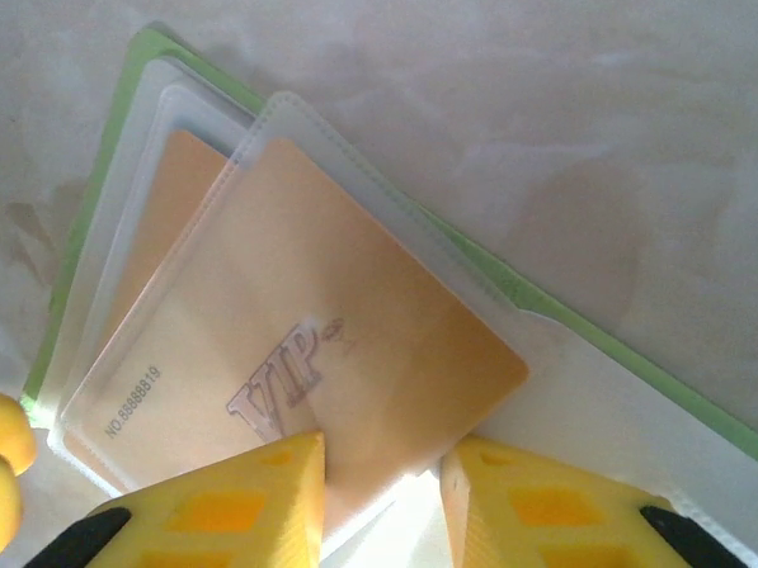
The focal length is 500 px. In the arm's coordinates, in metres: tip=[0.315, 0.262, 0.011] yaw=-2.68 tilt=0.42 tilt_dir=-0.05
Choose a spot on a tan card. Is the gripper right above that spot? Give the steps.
Tan card: at (300, 321)
Going straight down, the gripper lands at: (389, 457)
Offset right in the picture ≈ -0.015 m
Offset up in the picture ≈ 0.026 m
Picture right, in the arm's axes = (cos(yaw), sin(yaw)) = (cos(-2.68), sin(-2.68)) = (-0.895, -0.445)
Picture up, in the arm's axes = (-sin(yaw), cos(yaw)) = (0.445, -0.895)
Move = offset right × picture right + offset up × picture up = -0.015 × (-0.895, -0.445) + 0.026 × (0.445, -0.895) = (0.025, -0.017) m
New position = tip + move = (0.315, 0.262) + (0.025, -0.017) = (0.340, 0.245) m
Distance to move = √(0.025² + (-0.017)²) = 0.030 m
Lined up (within 0.02 m)? 0.030 ≥ 0.02, so no
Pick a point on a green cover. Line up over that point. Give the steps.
Green cover: at (150, 45)
Going straight down, the gripper lands at: (389, 457)
Offset right in the picture ≈ -0.050 m
Offset up in the picture ≈ 0.075 m
Picture right, in the arm's axes = (cos(yaw), sin(yaw)) = (cos(-2.68), sin(-2.68)) = (-0.895, -0.445)
Picture up, in the arm's axes = (-sin(yaw), cos(yaw)) = (0.445, -0.895)
Move = offset right × picture right + offset up × picture up = -0.050 × (-0.895, -0.445) + 0.075 × (0.445, -0.895) = (0.078, -0.045) m
New position = tip + move = (0.315, 0.262) + (0.078, -0.045) = (0.393, 0.217) m
Distance to move = √(0.078² + (-0.045)²) = 0.090 m
Already lined up (within 0.02 m)? 0.090 ≥ 0.02, so no
